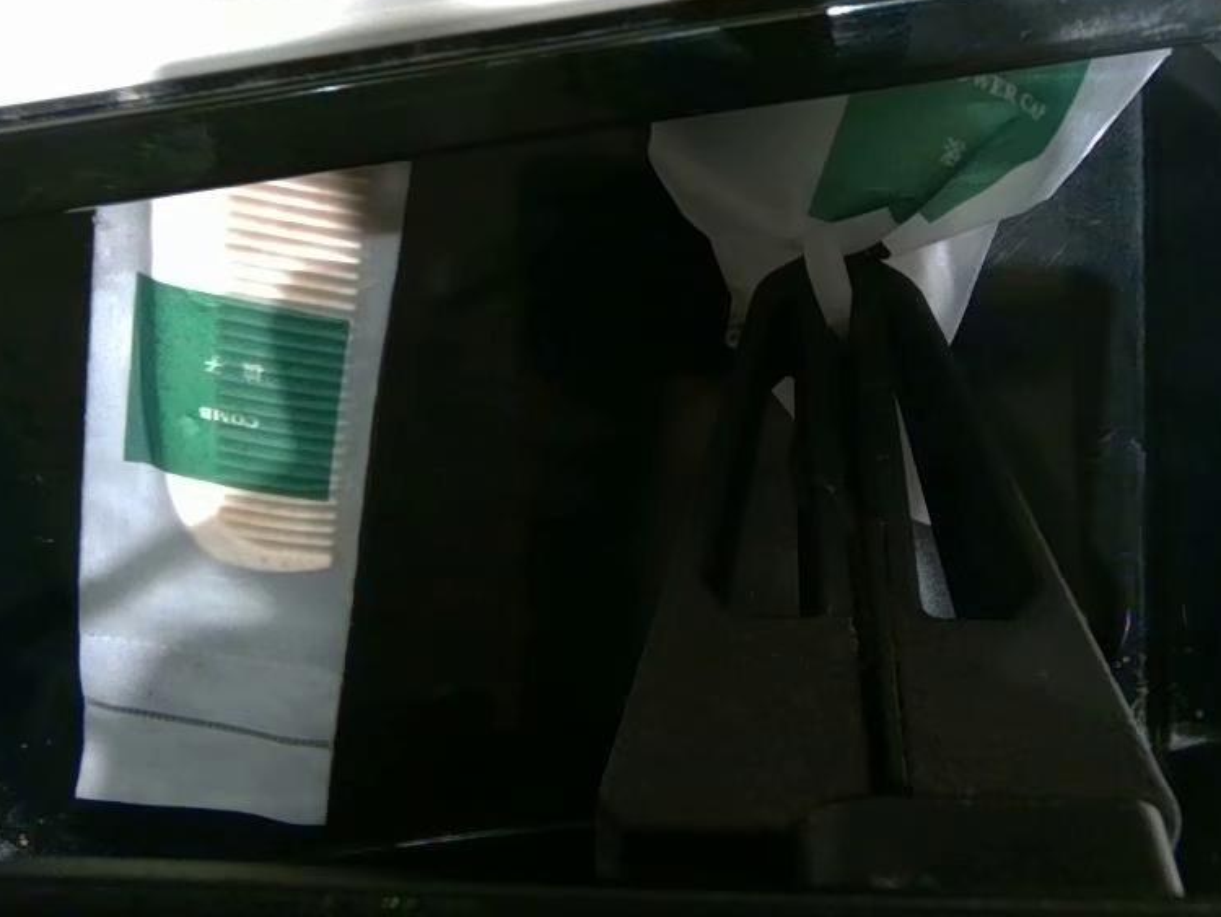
Q: width of the green label at (235, 360)? Round it.
A: 3 cm.
Q: Estimate how far from the lens the green label at (235, 360) is. Round it.
A: 14 cm.
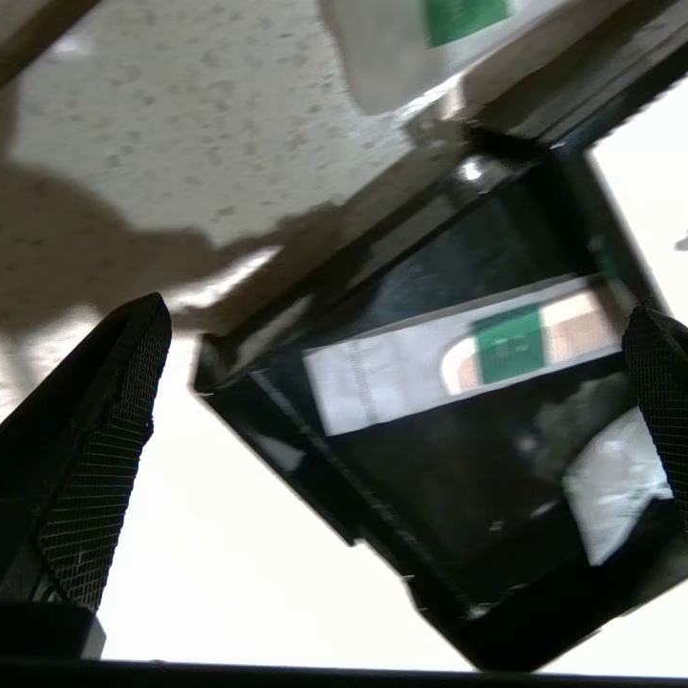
Q: Estimate how far from the lens the green label at (505, 333) is. Round it.
A: 24 cm.
